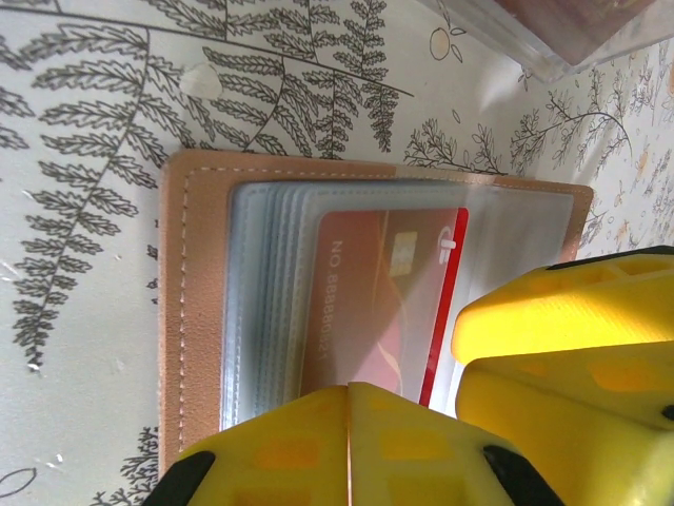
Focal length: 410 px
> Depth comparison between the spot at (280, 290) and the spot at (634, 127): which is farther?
The spot at (634, 127)
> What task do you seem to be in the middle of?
Handling a card in a card holder
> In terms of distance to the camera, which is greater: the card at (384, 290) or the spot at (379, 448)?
The card at (384, 290)
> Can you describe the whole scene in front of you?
An open tan card holder with clear plastic sleeves lies on a pale surface printed with dark ferns and branches. A reddish card with a chip and a bright red edge sits in the top sleeve. Yellow gripper fingers reach in from the bottom and right, and part of a clear container shows at the top right.
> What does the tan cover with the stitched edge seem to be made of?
Leather or imitation leather
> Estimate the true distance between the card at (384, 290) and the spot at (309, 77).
Roughly 5.0 cm
